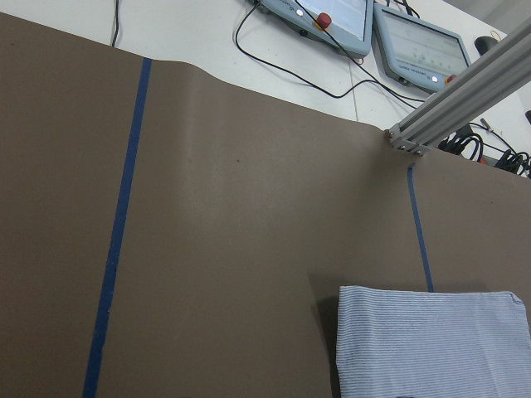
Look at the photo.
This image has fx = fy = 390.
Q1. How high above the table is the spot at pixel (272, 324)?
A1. 0 millimeters.

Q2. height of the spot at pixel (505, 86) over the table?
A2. 168 millimeters.

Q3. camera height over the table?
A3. 370 millimeters.

